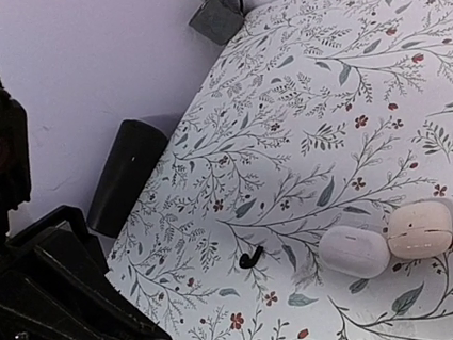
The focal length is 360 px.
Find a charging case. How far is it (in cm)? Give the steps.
Position in the image: (354, 251)
Endpoints: (349, 275), (359, 229)
Span in pixels = sqrt((359 - 349)^2 + (275 - 229)^2) = 47 px
Physical span: about 3.9 cm
Distance = focal length * physical span / span in pixels = 360 * 3.9 / 47 = 29.9 cm
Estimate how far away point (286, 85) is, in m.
0.489
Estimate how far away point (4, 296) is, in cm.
13.0
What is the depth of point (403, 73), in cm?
35.3
